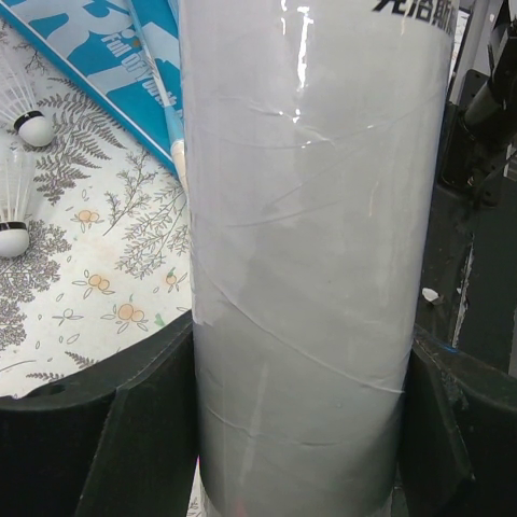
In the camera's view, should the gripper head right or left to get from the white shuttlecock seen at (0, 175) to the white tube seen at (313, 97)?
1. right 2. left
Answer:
1.
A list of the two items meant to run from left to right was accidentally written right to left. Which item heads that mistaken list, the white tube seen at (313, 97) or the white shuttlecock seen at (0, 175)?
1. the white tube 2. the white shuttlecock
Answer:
1.
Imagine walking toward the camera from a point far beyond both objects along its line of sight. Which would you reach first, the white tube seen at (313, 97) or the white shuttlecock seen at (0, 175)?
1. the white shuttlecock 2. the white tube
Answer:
1.
